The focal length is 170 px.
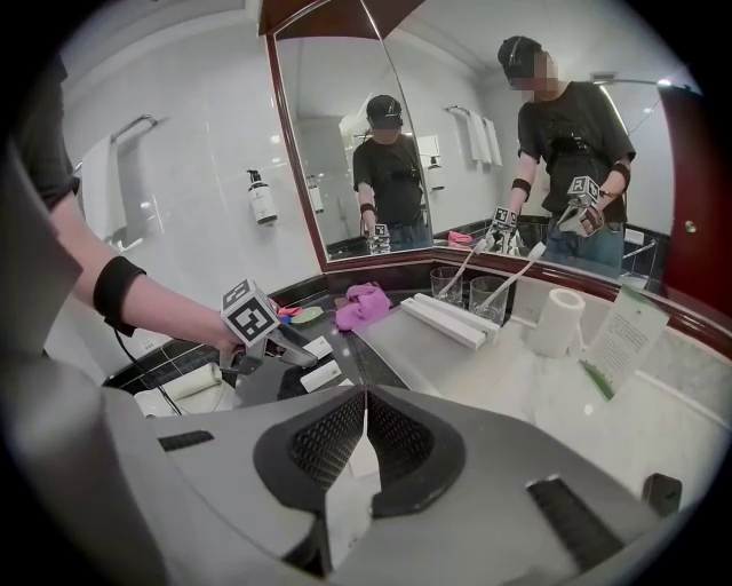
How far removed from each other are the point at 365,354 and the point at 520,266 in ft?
1.163

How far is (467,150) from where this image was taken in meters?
0.822

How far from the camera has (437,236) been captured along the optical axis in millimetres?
890

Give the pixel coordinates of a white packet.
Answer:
(357,452)

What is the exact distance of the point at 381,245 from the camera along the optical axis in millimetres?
522

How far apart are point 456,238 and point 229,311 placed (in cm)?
102.2

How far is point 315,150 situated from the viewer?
440mm

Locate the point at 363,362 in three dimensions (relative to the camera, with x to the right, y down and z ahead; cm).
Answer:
(-1.1, 12.9, 32.8)

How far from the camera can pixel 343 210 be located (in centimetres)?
51.1

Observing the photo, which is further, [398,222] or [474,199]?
[474,199]

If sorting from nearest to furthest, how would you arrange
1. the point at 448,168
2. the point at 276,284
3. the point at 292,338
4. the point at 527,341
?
the point at 527,341 < the point at 292,338 < the point at 276,284 < the point at 448,168

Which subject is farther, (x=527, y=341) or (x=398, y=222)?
(x=398, y=222)

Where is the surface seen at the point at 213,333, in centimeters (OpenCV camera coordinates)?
(-24.8, 5.8, 21.7)

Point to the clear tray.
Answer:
[458,356]

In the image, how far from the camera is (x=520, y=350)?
0.243 m

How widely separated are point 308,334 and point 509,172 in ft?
6.333

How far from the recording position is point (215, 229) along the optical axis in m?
0.412

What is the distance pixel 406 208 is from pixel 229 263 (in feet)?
1.880

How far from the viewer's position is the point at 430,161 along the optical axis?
68.4 cm
